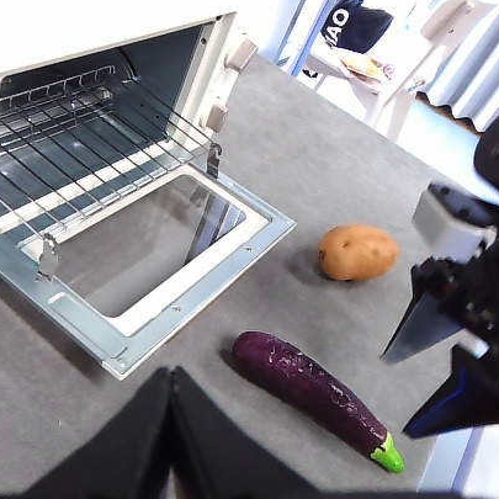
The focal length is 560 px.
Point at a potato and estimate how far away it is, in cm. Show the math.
Position in the image: (356, 251)
Edge pixels: (318, 252), (399, 252)
Size in the image = 399 - 318 = 81 px
Physical size: about 8.8 cm
Depth = focal length * physical size / size in the image = 560 * 8.8 / 81 = 60.8 cm
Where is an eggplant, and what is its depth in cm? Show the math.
Position in the image: (313, 392)
Edge pixels: (236, 340), (394, 444)
Size in the image = sqrt((394 - 236)^2 + (444 - 340)^2) = 189 px
Physical size: about 15.7 cm
Depth = focal length * physical size / size in the image = 560 * 15.7 / 189 = 46.5 cm
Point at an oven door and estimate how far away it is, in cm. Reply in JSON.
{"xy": [147, 266], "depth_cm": 55.5}
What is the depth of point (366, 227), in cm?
61.2
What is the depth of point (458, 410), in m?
0.384
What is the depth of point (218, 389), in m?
0.482
